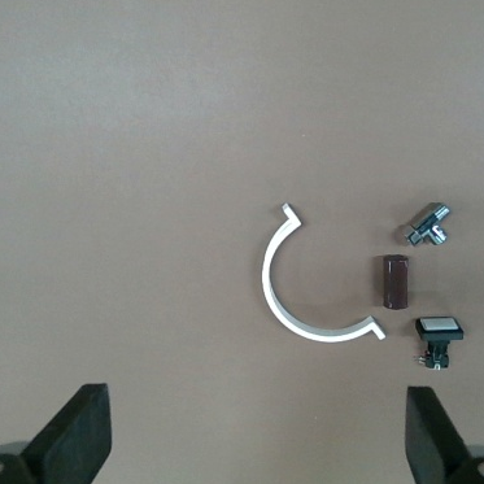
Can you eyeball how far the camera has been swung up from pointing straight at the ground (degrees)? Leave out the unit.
13

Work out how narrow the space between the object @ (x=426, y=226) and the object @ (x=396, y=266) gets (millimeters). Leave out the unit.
15

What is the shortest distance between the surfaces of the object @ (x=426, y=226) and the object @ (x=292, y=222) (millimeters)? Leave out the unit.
93

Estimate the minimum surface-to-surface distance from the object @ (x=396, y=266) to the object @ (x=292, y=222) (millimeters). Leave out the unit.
21

